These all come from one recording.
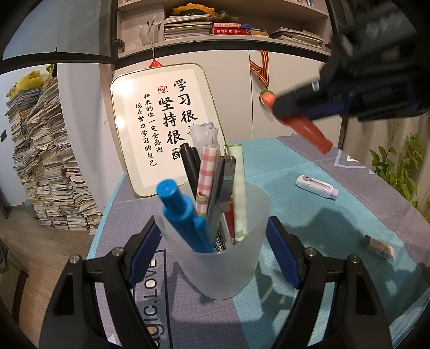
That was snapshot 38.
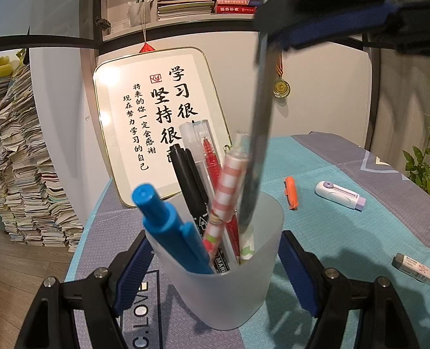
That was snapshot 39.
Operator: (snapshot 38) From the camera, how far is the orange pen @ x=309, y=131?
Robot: 3.6 inches
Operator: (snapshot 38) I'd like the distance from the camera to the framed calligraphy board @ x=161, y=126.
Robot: 10.6 inches
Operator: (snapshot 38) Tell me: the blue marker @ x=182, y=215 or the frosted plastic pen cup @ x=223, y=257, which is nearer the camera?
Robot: the blue marker
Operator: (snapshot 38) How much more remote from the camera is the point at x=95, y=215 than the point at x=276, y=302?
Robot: 25.1 inches
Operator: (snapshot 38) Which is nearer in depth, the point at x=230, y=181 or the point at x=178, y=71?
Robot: the point at x=230, y=181
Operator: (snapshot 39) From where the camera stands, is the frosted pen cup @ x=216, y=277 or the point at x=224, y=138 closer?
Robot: the frosted pen cup @ x=216, y=277
